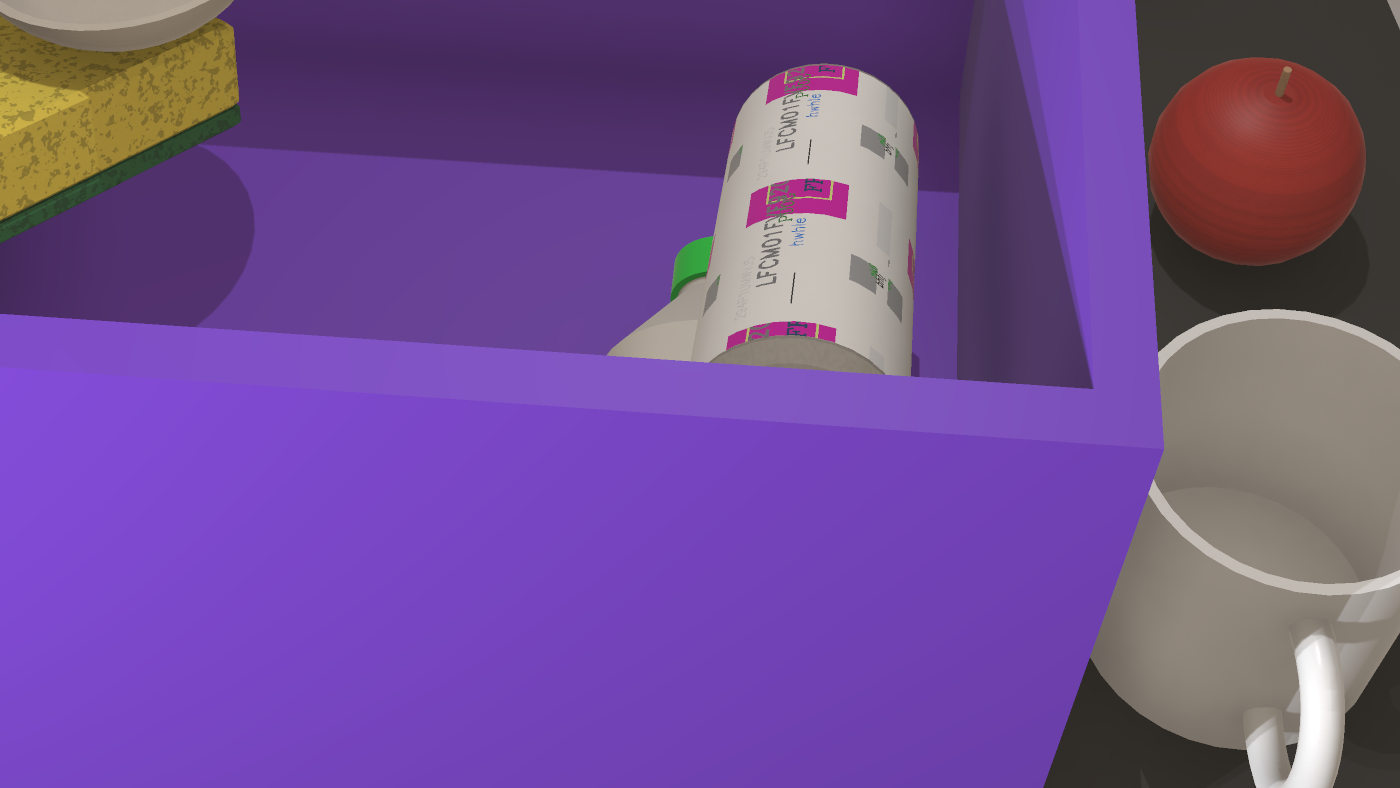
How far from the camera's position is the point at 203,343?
0.318m

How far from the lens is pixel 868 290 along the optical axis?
0.450 meters

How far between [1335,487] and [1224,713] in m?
0.078

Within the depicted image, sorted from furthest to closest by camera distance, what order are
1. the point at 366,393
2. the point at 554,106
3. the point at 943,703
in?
the point at 554,106 > the point at 943,703 > the point at 366,393

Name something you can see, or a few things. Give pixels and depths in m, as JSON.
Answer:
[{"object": "can", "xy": [815, 229], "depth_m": 0.462}]

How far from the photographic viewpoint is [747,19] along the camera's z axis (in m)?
0.630

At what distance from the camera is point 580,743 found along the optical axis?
0.415m

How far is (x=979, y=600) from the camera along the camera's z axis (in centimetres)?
35.0

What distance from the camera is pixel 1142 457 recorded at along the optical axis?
0.308 metres

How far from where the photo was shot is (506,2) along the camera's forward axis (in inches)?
24.90

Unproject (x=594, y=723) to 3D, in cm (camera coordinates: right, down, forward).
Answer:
(-2.2, 7.0, 40.7)

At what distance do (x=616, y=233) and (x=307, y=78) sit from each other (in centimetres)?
12.8

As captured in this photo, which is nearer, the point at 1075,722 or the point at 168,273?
the point at 1075,722

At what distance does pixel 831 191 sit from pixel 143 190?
262 mm

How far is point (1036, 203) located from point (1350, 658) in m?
0.155

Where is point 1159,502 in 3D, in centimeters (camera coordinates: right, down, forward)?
(11.0, 2.6, 45.8)

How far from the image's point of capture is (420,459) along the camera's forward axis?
0.327 metres

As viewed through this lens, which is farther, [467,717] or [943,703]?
[467,717]
